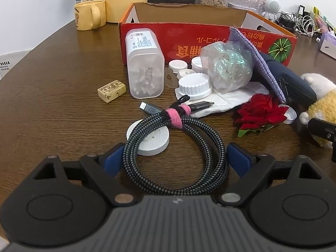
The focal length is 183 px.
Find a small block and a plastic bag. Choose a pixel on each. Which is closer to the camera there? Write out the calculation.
Small block: pixel (111, 90), depth: about 21.5 cm
Plastic bag: pixel (228, 68), depth: about 19.0 cm
Depths: 19.0 < 21.5
Closer: plastic bag
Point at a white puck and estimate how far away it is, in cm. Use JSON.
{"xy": [150, 137], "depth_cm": 16.7}
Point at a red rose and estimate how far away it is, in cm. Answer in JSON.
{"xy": [260, 113], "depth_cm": 17.4}
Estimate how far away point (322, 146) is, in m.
0.166
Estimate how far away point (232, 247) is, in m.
0.036
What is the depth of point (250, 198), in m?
0.062
